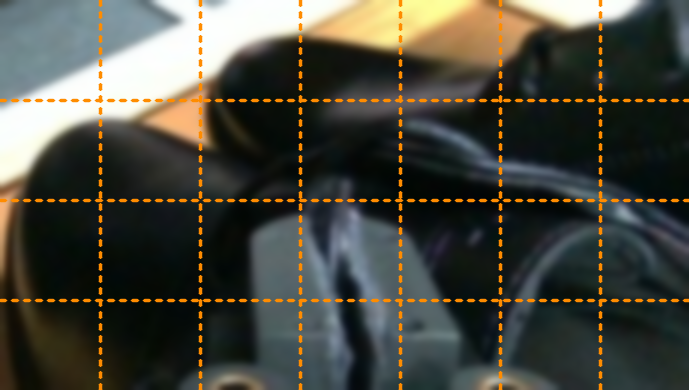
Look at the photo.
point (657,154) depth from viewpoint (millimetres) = 151
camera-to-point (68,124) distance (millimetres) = 321
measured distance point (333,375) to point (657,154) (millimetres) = 101
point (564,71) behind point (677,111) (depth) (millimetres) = 26
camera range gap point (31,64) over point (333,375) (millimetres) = 1634
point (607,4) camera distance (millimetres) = 403
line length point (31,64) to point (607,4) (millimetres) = 1609
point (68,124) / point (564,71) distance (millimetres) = 229
